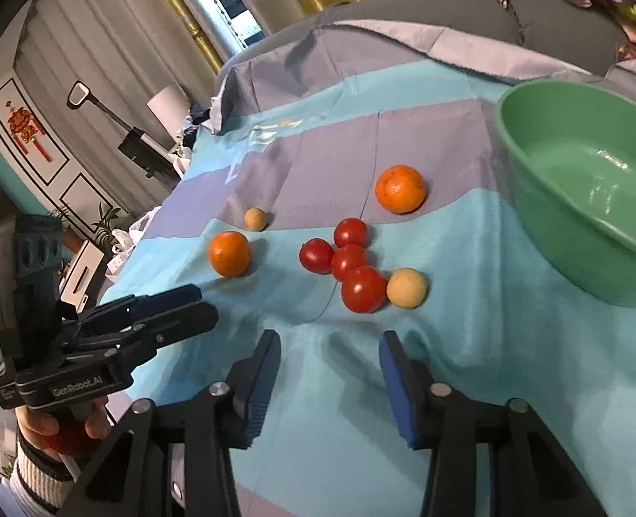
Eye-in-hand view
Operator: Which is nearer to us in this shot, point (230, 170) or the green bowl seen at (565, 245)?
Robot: the green bowl seen at (565, 245)
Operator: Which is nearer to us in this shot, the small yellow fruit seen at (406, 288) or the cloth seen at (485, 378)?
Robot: the cloth
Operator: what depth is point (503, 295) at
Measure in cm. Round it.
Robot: about 12 centimeters
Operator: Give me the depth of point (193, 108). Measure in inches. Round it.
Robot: about 29 inches
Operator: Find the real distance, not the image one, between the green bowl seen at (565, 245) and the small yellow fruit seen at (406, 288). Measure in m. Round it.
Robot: about 0.10 meters
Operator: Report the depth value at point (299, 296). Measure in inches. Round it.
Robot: about 9 inches
